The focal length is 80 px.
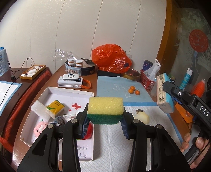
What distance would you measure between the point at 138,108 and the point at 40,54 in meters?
1.069

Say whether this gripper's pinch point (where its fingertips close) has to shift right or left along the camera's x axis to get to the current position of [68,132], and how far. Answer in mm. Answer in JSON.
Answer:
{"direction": "left", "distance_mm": 31}

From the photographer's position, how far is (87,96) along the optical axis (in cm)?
39.3

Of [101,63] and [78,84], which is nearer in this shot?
[78,84]

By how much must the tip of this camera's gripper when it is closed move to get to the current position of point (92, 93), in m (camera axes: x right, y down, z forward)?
(-0.060, -0.002, 0.259)

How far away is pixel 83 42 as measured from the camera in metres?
0.684

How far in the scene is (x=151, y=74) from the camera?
58.7 centimetres

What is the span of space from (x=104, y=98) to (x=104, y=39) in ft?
2.485

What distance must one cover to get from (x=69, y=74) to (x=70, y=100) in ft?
0.564

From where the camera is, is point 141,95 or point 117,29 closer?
point 141,95

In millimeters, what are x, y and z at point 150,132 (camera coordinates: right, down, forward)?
(44, 44, 61)

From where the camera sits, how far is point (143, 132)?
0.057 m

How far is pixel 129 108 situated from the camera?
0.400 meters

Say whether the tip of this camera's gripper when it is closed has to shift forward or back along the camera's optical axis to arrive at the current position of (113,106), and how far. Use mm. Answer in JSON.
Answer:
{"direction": "back", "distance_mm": 43}

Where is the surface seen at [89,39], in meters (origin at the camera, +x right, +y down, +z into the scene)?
(-0.146, -0.451, 0.670)

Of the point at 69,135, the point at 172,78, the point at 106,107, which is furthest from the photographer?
the point at 172,78

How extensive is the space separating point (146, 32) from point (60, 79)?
0.921 metres

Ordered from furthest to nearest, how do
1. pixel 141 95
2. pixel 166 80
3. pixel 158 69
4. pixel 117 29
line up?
pixel 117 29 > pixel 158 69 > pixel 141 95 > pixel 166 80

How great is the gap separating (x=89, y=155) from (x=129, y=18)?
3.318ft

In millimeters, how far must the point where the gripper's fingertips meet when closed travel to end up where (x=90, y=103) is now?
47

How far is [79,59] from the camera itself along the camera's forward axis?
63.4 cm

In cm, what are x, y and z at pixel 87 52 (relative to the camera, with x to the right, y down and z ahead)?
(-17.3, -33.3, 74.6)

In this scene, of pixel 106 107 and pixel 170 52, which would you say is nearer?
pixel 106 107

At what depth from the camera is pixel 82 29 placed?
1.998 ft

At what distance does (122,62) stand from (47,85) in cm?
54.2

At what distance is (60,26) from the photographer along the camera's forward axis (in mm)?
546

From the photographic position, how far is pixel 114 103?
89mm
